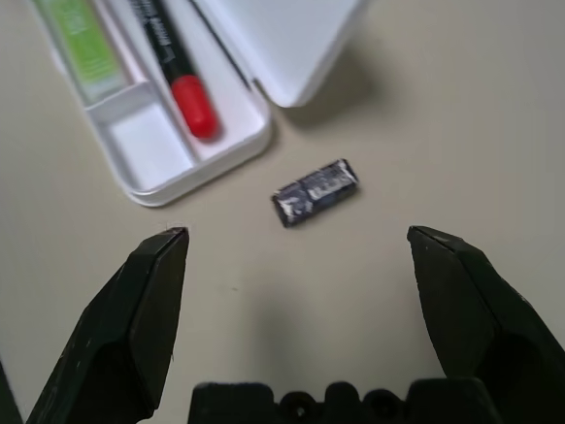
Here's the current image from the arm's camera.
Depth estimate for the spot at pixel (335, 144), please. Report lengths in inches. 8.2 in from the camera.
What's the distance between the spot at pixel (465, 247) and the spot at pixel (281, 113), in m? Around 0.142 m, point to point.
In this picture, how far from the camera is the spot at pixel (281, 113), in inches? Close to 8.5 in.
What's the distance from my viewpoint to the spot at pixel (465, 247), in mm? It's about 97 mm away.
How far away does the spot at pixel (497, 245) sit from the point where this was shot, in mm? It's roughly 188 mm from the lens.
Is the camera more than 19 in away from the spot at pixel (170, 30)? No.
